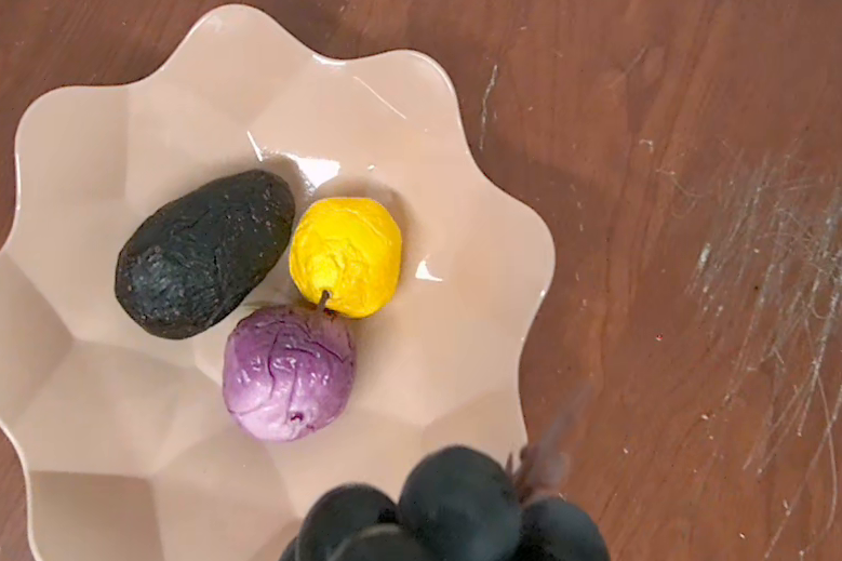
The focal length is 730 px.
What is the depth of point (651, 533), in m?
0.363
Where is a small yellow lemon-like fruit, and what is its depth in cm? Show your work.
Pixel: (345, 244)
Edge pixels: (290, 257), (401, 257)
Span in the image = 401 - 290 = 111 px
True span ≈ 5.3 cm
Distance = focal length · true span / span in the image = 730 · 5.3 / 111 = 34.9 cm
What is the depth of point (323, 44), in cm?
42.1
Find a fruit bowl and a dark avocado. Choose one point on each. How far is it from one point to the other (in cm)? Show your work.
Fruit bowl: at (164, 501), depth ≈ 31.7 cm
Dark avocado: at (208, 244), depth ≈ 31.6 cm
Gap in the image plane ≈ 10.6 cm
Depth gap = 31.7 - 31.6 = 0.1 cm
Total distance = √(gap in the image plane² + depth gap²) = √(10.6² + 0.1²) = 10.6 cm
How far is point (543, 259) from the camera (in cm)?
32.5
